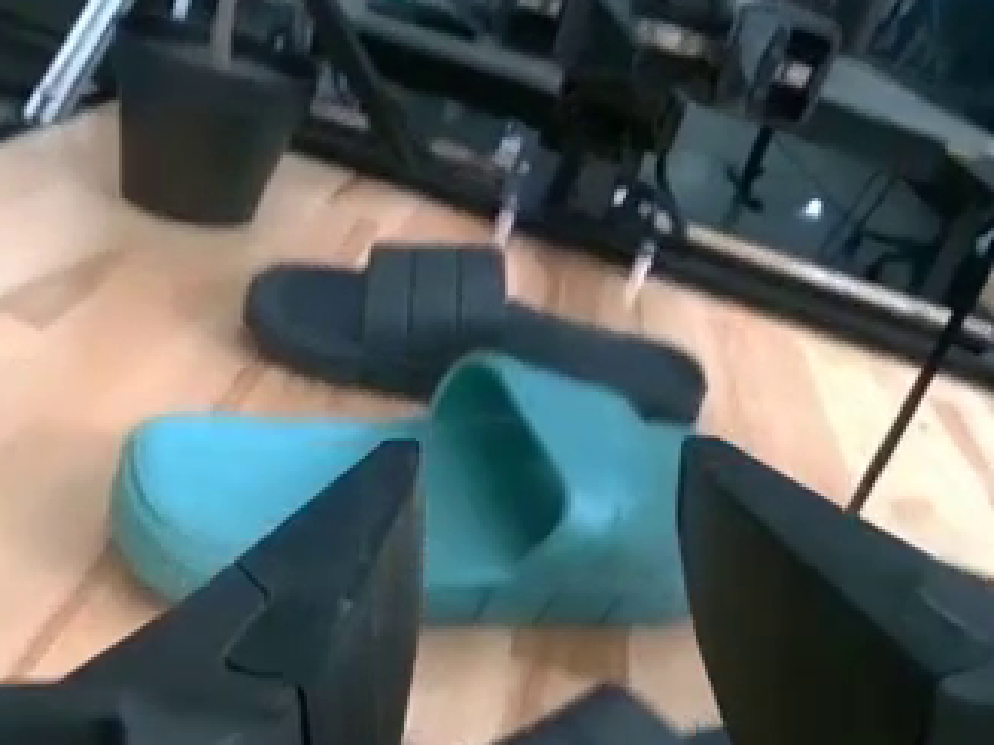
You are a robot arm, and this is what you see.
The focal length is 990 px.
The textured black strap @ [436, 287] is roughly 7 cm across.
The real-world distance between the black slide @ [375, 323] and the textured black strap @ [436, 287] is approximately 4 cm.
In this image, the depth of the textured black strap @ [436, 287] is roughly 48 cm.
